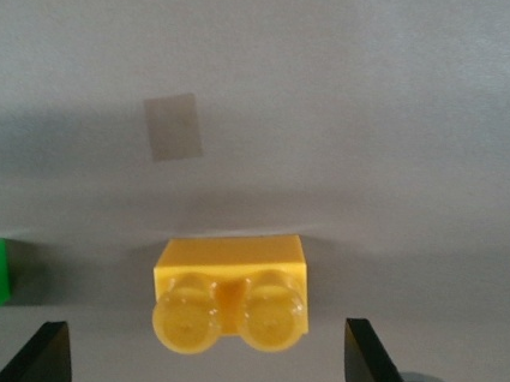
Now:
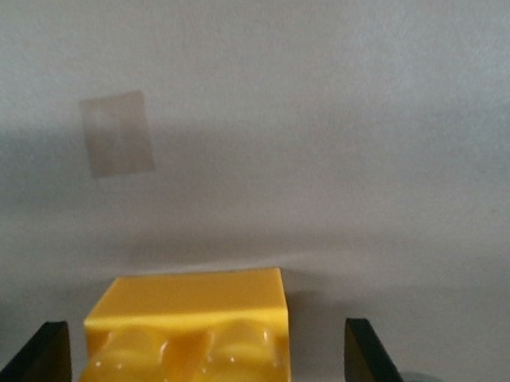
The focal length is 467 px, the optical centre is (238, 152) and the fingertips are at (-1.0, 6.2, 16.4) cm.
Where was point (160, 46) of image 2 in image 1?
[207, 56]
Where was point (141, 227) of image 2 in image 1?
[191, 200]
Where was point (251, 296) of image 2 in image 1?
[277, 254]
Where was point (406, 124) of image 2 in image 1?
[405, 112]
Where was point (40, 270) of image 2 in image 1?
[112, 232]
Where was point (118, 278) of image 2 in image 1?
[172, 239]
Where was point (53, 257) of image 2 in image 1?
[122, 222]
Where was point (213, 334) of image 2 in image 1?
[250, 280]
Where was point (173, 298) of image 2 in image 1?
[218, 254]
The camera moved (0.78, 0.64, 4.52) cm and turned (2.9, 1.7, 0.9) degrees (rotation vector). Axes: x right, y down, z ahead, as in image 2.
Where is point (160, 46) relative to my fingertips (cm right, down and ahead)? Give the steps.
Same point in image 1: (207, 56)
Lens distortion: small
Without the rotation = (207, 56) rotated by (-2.9, -1.7, -0.9) degrees = (192, 81)
Parallax in y = 81 - 46 = 35 px
Pixels from centre = 81 - 152 = -71 px
Depth = (focal length * move down - pixels from centre * move ahead) / parallax = (467 * 0.64 - (-71) * 4.52) / 35 = (298.88 - (-320.92)) / 35 = 619.8 / 35 = 17.7 cm
Right of the camera = (x - centre x) * depth / focal length = (160 - 238) * 17.7 / 467 = -3.0 cm
Down from the camera = (y - centre y) * depth / focal length = (46 - 152) * 17.7 / 467 = -4.0 cm
Offset = (right, down, depth) - fingertips = (-3.0, -4.0, 17.7) - (-1.0, 6.2, 16.4) = (-2.0, -10.2, 1.3) cm
If I closed now, would that point be between the fingertips? no
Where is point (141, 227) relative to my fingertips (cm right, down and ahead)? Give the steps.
Same point in image 1: (191, 200)
Lens distortion: small
Without the rotation = (191, 200) rotated by (-2.9, -1.7, -0.9) degrees = (178, 225)
Parallax in x = 178 - 141 = 37 px
Pixels from centre = 178 - 238 = -60 px
Depth = (focal length * move right - pixels from centre * move ahead) / parallax = (467 * 0.78 - (-60) * 4.52) / 37 = (364.26 - (-271.2)) / 37 = 635.46 / 37 = 17.2 cm
Right of the camera = (x - centre x) * depth / focal length = (141 - 238) * 17.2 / 467 = -3.6 cm
Down from the camera = (y - centre y) * depth / focal length = (227 - 152) * 17.2 / 467 = 2.8 cm
Offset = (right, down, depth) - fingertips = (-3.6, 2.8, 17.2) - (-1.0, 6.2, 16.4) = (-2.6, -3.4, 0.8) cm
If I closed now, would that point be between the fingertips? no
